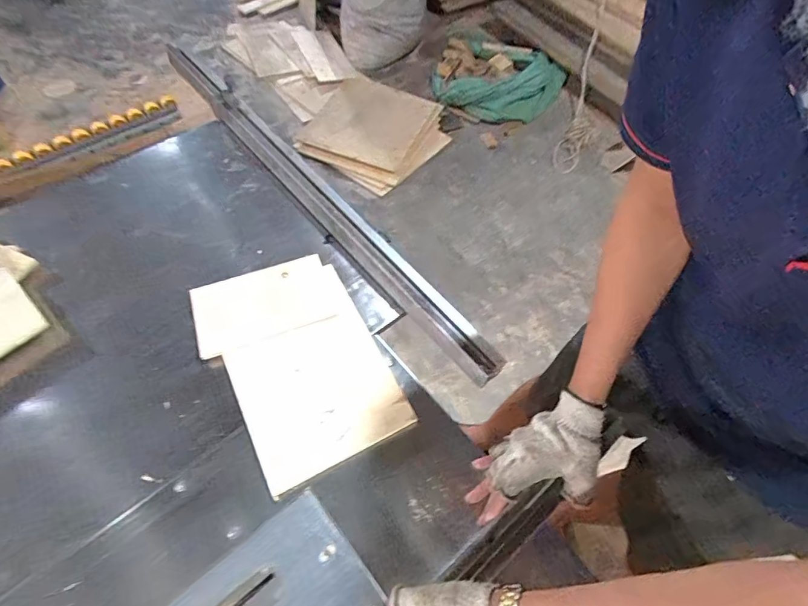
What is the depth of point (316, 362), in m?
0.593
